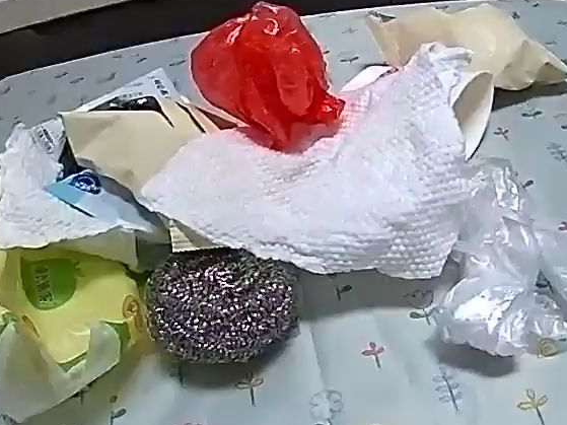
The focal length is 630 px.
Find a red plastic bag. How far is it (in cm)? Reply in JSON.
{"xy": [257, 65], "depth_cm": 32.0}
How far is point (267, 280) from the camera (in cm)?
29.7
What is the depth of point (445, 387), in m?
0.285
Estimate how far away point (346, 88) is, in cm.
44.5
